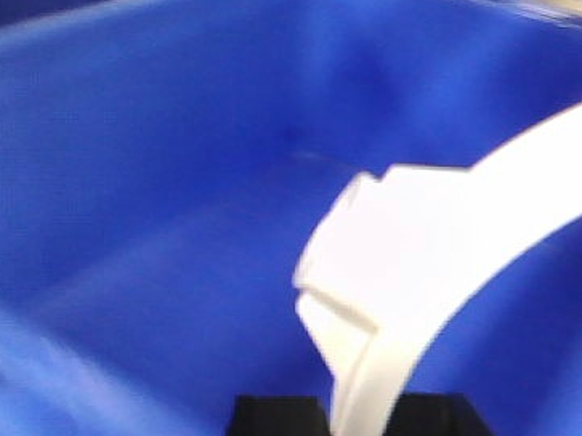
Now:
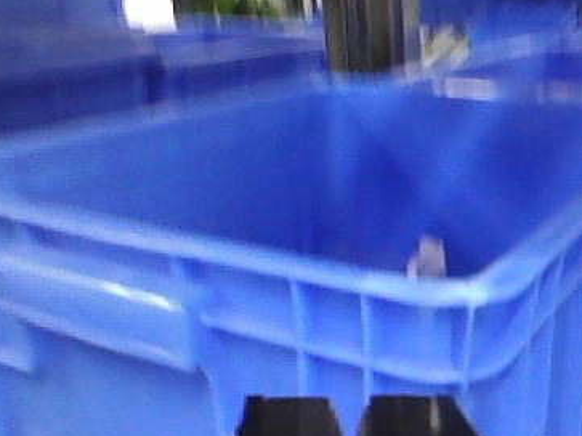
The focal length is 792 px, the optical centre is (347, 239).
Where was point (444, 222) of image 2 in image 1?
[430, 142]
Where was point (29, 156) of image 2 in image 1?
out of view
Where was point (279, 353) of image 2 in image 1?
out of view
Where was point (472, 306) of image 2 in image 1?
out of view
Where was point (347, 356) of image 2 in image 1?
out of view
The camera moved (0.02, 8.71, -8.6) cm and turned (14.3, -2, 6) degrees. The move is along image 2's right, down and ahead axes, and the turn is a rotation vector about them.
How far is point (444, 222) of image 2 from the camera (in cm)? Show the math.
Match in image 1: (430, 142)
Lens distortion: small
Corrected for the turn = (430, 142) rotated by (-14.3, 2, -6) degrees = (458, 331)
Parallax in y = 331 - 222 = 109 px
Pixels from centre = 331 - 239 = 92 px
Depth = (focal length * move down - pixels from centre * move ahead) / parallax = (792 * 8.71 - 92 * (-8.6)) / 109 = (6898.32 - (-791.2)) / 109 = 7689.52 / 109 = 70.5 cm
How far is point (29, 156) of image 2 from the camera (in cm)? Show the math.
Match in image 1: out of view, so can't triangulate
Depth ~ 45.1 cm
